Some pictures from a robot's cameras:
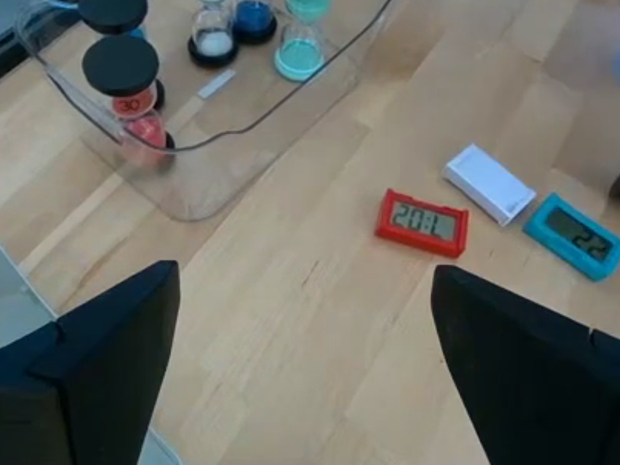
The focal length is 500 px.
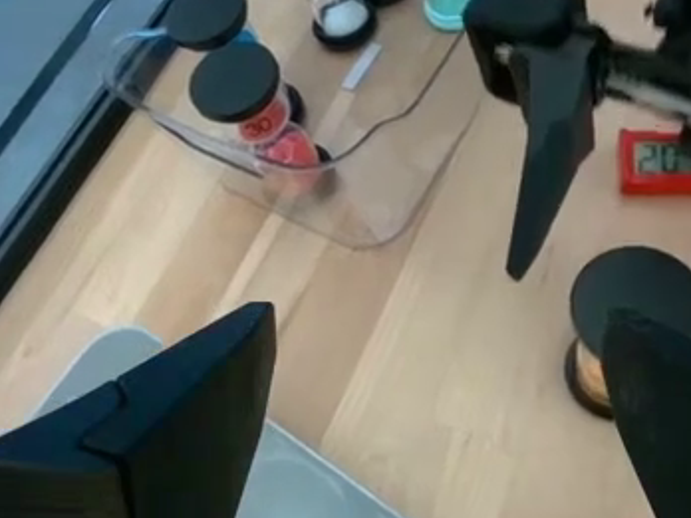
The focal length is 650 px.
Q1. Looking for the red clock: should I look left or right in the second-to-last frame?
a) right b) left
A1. a

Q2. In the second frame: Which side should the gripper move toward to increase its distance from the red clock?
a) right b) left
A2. b

